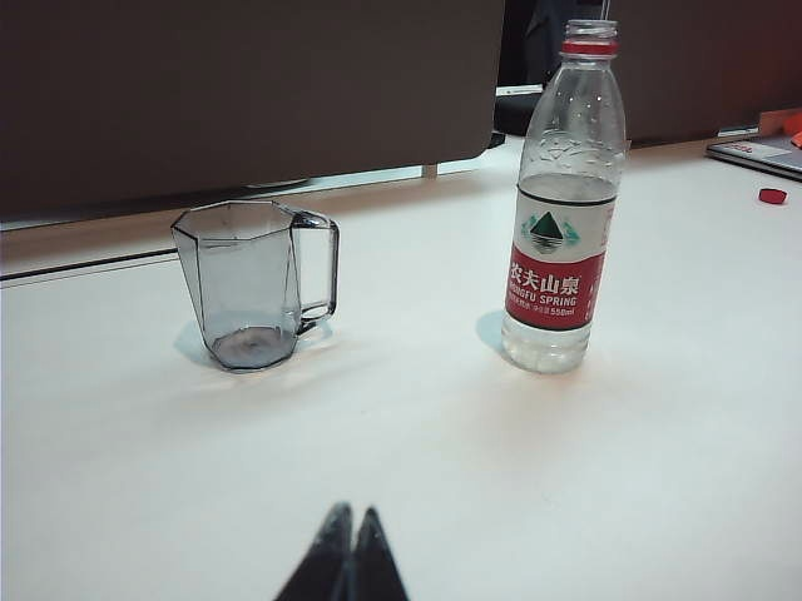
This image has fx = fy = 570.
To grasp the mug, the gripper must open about 10.6 centimetres.
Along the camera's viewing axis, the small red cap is 78.1 centimetres out.
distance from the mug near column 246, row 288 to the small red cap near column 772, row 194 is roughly 73.9 centimetres
